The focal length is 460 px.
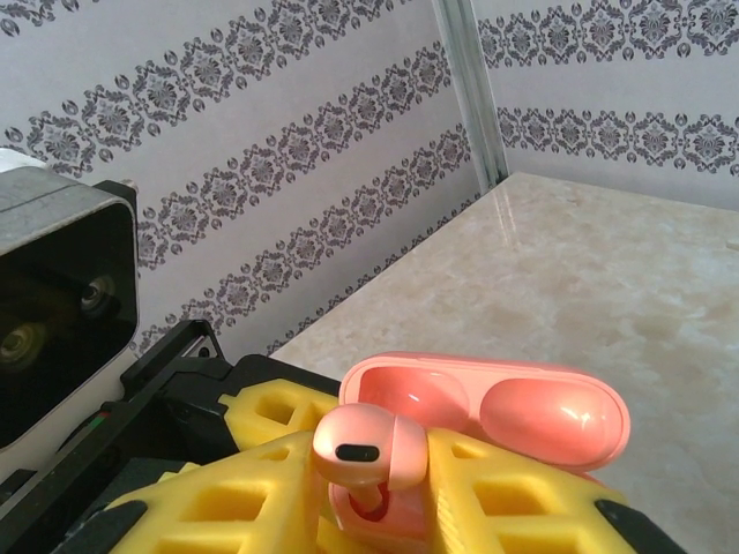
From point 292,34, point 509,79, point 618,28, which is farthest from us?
point 509,79

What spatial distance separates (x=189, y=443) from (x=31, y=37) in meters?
0.51

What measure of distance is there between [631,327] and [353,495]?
1.444ft

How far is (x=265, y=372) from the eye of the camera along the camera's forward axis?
131 mm

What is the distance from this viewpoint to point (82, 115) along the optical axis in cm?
48.7

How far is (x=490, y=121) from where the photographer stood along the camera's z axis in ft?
2.48

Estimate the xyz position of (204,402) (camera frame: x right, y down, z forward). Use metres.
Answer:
(-0.044, 0.032, 0.120)

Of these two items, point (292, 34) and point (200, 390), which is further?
point (292, 34)

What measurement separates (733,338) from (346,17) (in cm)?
57.3

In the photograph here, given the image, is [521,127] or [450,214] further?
[450,214]

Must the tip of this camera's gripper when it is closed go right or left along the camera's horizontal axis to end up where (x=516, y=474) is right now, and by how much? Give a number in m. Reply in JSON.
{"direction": "right", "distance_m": 0.022}

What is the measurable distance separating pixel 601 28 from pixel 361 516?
2.046ft

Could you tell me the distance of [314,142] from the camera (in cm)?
63.7

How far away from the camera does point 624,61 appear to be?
0.53m

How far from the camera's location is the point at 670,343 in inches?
16.43

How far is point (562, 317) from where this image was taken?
488 millimetres

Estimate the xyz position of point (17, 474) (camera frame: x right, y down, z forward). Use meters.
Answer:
(-0.082, 0.045, 0.105)

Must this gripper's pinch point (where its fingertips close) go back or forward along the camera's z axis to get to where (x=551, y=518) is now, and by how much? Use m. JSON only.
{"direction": "back", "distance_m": 0.034}

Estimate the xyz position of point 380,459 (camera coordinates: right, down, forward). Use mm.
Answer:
(2, 31, 79)

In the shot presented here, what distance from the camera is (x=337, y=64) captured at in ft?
2.02

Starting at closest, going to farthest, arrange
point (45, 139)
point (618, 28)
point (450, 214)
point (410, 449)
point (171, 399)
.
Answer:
point (410, 449) → point (171, 399) → point (45, 139) → point (618, 28) → point (450, 214)

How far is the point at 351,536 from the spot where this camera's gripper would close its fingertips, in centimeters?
2.0

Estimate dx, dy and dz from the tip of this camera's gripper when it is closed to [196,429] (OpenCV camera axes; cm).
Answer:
(-4.8, 0.5, 3.1)

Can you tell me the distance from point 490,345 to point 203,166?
1.345 feet

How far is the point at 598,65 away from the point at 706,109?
0.14 metres

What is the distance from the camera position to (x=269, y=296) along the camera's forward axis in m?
0.68

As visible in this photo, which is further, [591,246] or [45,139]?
[591,246]
